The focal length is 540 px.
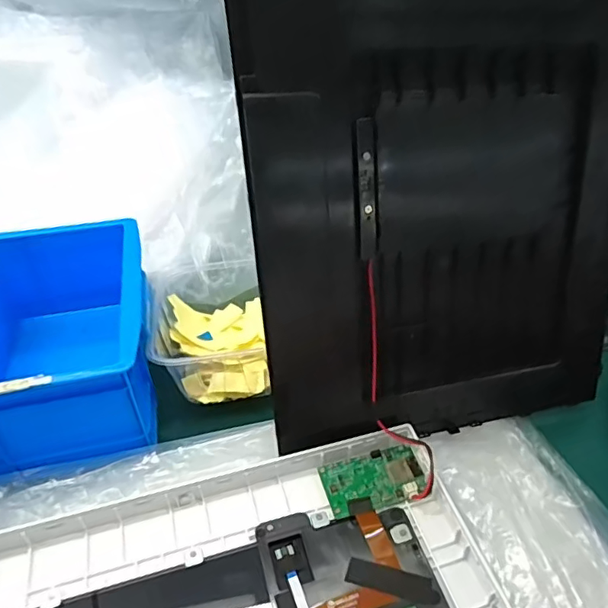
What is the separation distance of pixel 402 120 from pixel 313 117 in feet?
0.166

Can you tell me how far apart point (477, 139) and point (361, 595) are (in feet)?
0.858

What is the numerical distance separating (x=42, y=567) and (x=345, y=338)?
0.217 m

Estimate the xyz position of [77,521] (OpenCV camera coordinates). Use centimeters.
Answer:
(-13.2, 12.8, 32.3)

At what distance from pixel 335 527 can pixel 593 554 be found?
151 millimetres

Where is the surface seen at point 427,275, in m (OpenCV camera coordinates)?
(0.078, -0.017, 0.334)

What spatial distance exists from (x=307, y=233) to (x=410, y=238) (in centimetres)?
6.4

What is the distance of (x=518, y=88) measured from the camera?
1.011ft

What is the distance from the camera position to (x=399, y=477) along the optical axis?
337mm

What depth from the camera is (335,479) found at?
0.342 metres

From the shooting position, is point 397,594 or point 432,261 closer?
point 397,594

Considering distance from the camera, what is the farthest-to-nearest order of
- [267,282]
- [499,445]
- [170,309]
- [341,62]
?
[170,309], [499,445], [267,282], [341,62]

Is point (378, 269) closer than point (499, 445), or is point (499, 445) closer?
point (378, 269)

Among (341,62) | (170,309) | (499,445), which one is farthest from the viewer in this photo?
(170,309)

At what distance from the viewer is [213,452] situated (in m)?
0.362

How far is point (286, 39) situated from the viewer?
0.268m

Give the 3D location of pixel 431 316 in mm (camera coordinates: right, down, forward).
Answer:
(83, 8, 344)

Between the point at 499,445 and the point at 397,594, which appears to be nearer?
the point at 397,594

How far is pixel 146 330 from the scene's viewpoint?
1.317 feet

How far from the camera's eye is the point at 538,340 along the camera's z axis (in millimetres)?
368

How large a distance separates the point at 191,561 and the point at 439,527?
14.5 centimetres

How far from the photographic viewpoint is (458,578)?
0.943ft

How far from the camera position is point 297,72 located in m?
0.274
